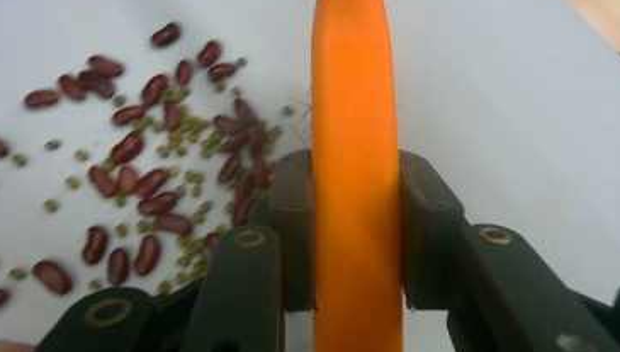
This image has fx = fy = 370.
distance the point at (189, 38) to the point at (77, 201) (inches) ... 3.7
greater camera distance (the point at (318, 94), the point at (581, 22)) ... point at (581, 22)
estimated 3D distance, the point at (360, 199) to the point at (581, 22) (inches) ... 10.6
the point at (262, 87) vs the point at (77, 201) closest ... point at (77, 201)
the point at (360, 199) depth (inches) ... 3.3
